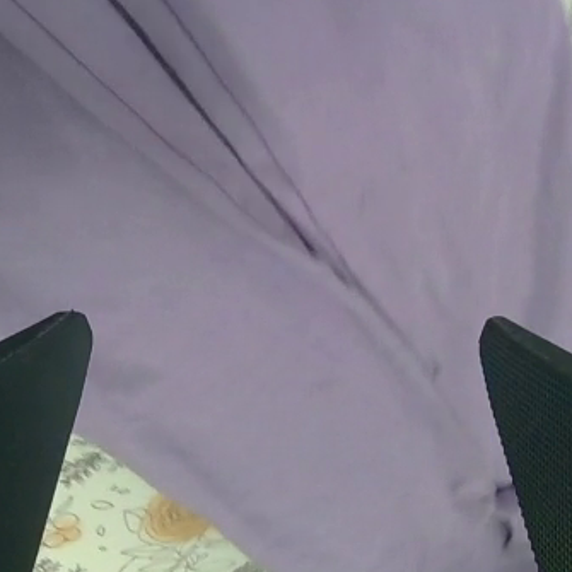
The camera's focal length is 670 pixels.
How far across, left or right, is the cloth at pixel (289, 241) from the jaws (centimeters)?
Maybe 0.2 cm to the right.
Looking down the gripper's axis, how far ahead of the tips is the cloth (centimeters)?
Roughly 6.9 cm ahead of the tips.
